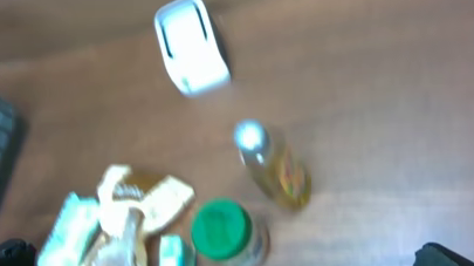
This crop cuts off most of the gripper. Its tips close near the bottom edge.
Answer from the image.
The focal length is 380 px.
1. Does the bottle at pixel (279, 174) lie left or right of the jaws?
right
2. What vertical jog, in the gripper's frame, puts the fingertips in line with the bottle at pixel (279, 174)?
down: 0.140 meters
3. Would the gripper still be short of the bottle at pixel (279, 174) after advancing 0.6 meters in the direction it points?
no
